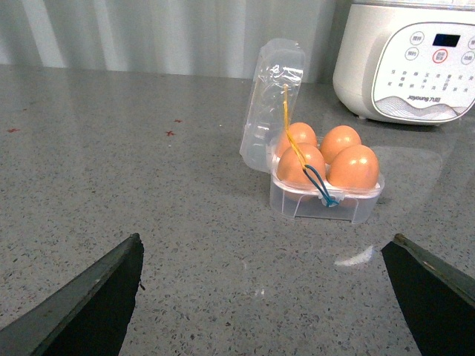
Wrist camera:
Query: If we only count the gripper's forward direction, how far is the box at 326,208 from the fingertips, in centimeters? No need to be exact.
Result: That'd be 14 cm.
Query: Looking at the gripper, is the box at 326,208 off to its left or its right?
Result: Right, judging by the image.
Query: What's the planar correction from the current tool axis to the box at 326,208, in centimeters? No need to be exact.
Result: Move the gripper 7 cm to the right and 8 cm down.
